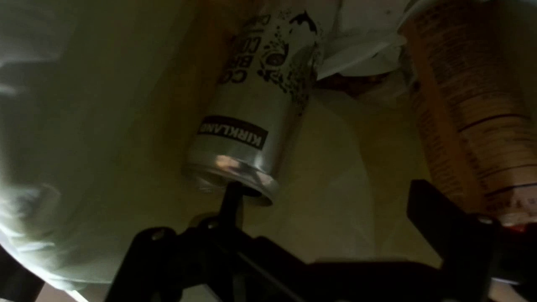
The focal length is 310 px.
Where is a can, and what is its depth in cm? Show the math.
Location: (269, 74)
Edge pixels: (219, 78), (306, 106)
Span in pixels = √((306 - 219)² + (106 - 78)²) = 91 px
Real span ≈ 5.2 cm
Depth = focal length · real span / span in pixels = 310 · 5.2 / 91 = 17.7 cm
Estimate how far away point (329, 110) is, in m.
0.22
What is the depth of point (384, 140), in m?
0.25
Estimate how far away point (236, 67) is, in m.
0.17
